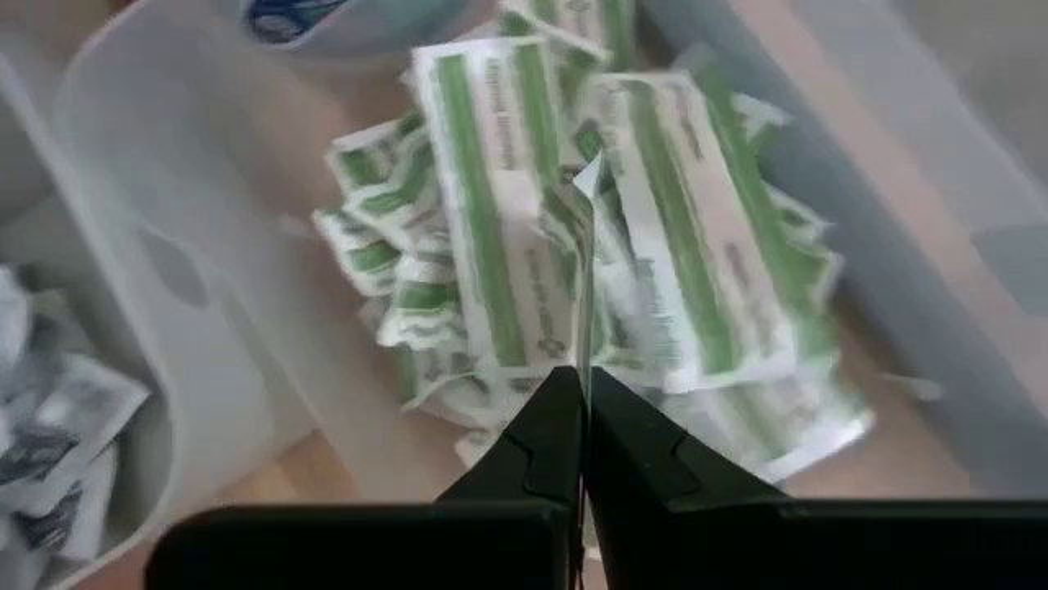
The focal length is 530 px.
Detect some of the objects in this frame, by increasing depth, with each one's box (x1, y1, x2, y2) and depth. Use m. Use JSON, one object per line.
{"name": "green and white packet", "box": [586, 72, 814, 393], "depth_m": 0.120}
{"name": "green and white packet", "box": [575, 152, 660, 385], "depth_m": 0.123}
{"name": "green and white packet", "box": [662, 372, 874, 482], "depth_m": 0.124}
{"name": "green and white packet", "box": [765, 184, 832, 244], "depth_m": 0.133}
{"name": "green and white packet", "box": [377, 233, 467, 351], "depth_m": 0.137}
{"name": "green and white packet", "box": [414, 38, 576, 379], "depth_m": 0.137}
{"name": "green and white packet", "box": [313, 208, 401, 297], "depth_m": 0.140}
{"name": "green and white packet", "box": [344, 128, 445, 252], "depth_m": 0.143}
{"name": "green and white packet", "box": [498, 0, 635, 118], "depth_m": 0.145}
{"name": "green and white packet", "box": [422, 379, 529, 433], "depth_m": 0.151}
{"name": "green and white packet", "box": [326, 111, 426, 198], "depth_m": 0.157}

